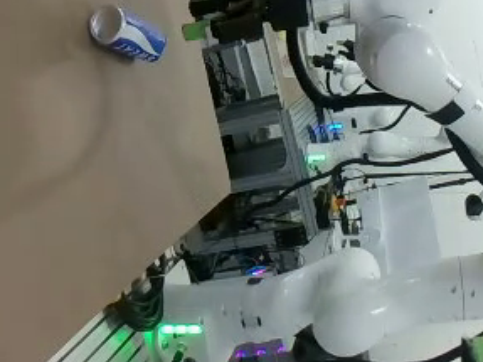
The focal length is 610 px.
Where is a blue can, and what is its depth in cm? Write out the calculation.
Position in the image: (128, 34)
Edges: (117, 54), (136, 16)
Size in the image = √((136 − 117)² + (54 − 16)²) = 42 px
Actual size ≈ 5.6 cm
Depth = focal length × actual size / size in the image = 610 × 5.6 / 42 = 81.3 cm
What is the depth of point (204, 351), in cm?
104.1
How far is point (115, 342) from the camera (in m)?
0.924
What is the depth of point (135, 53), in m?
0.794
